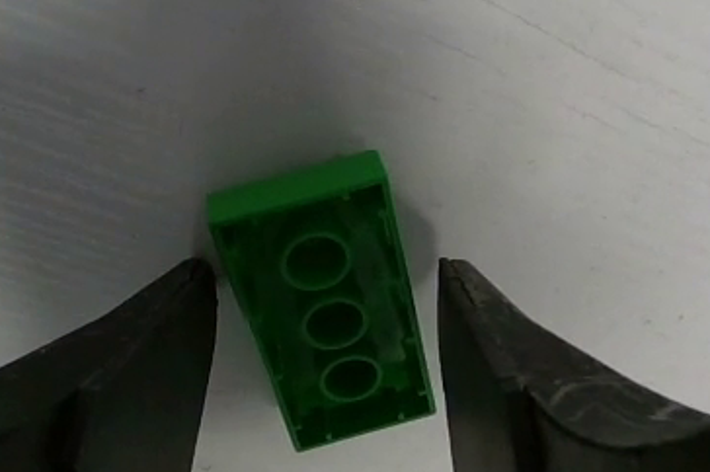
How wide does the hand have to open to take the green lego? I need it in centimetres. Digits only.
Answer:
3.2
